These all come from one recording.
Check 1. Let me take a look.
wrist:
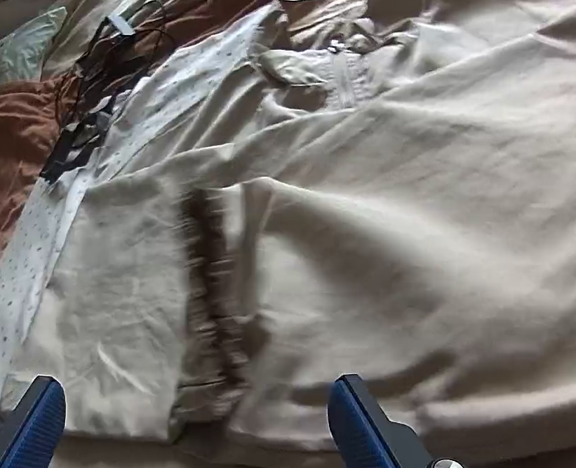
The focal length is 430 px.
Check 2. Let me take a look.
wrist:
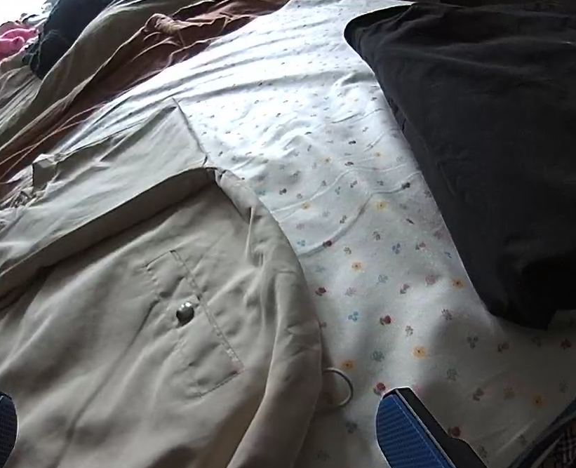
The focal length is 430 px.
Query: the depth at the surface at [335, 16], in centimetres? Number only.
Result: 69.5
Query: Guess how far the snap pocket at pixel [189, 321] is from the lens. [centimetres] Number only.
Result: 29.5
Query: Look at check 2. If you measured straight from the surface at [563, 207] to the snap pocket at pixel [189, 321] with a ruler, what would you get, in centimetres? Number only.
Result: 24.6
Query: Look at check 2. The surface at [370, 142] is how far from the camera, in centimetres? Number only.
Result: 38.0
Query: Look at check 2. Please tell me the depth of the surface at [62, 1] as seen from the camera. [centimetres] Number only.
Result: 111.1
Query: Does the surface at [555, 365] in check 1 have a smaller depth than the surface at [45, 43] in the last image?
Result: yes
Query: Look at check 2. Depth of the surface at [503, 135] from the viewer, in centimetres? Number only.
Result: 23.2
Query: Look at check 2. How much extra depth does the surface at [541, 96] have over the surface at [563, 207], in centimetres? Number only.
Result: 6.8
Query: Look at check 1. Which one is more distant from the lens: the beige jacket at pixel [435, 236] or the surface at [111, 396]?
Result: surface at [111, 396]
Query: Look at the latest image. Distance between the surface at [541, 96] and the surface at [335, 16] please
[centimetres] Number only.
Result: 53.7
